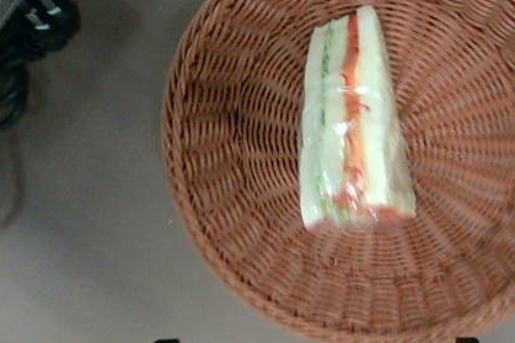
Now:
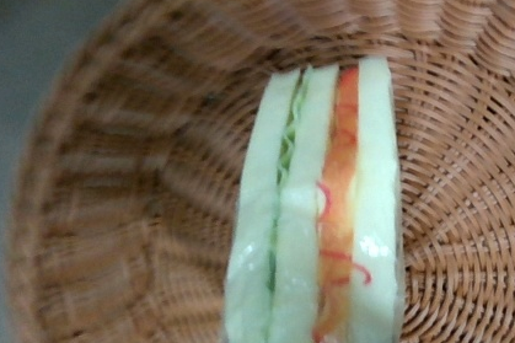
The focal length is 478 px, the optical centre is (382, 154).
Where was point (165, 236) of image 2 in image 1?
[249, 149]
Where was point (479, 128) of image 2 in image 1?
[426, 36]
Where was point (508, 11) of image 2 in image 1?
out of view
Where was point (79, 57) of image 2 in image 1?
[184, 42]
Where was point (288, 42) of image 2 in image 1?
[297, 10]
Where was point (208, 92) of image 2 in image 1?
[257, 52]
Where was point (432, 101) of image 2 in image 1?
[392, 26]
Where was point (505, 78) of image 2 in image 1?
[436, 1]
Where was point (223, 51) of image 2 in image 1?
[260, 23]
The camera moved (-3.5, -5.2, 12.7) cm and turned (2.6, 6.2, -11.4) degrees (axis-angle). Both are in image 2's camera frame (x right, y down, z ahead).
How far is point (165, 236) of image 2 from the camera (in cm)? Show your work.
Match in image 1: (249, 149)
Lens distortion: small
Without the rotation = (249, 149) rotated by (-2.6, -6.2, 11.4) degrees = (193, 138)
Parallax in y = 138 - 236 = -98 px
Pixels from centre = 138 - 154 = -16 px
Depth = (focal length · move down - pixels from centre · move ahead) / parallax = (478 · (-5.2) - (-16) · 12.7) / (-98) = (-2485.6 - (-203.2)) / (-98) = -2282.4 / (-98) = 23.3 cm
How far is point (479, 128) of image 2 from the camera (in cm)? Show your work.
Match in image 1: (426, 36)
Lens distortion: small
Without the rotation = (426, 36) rotated by (-2.6, -6.2, 11.4) degrees = (394, 65)
Parallax in x = 394 - 479 = -85 px
Pixels from centre = 394 - 382 = 12 px
Depth = (focal length · move right - pixels from centre · move ahead) / parallax = (478 · (-3.5) - 12 · 12.7) / (-85) = (-1673 - 152.4) / (-85) = -1825.4 / (-85) = 21.5 cm
